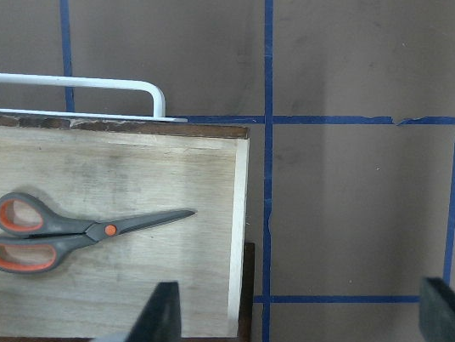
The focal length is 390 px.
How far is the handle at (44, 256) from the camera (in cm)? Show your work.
Actual span ≈ 3.2 cm
Endpoints: (44, 237), (45, 271)
Apparent span = √((45 - 44)² + (271 - 237)²) = 34 px
Depth = focal length × actual span / apparent span = 390 × 3.2 / 34 = 36.7 cm
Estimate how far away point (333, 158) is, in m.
0.495
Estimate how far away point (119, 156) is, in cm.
37.1
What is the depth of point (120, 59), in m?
0.476
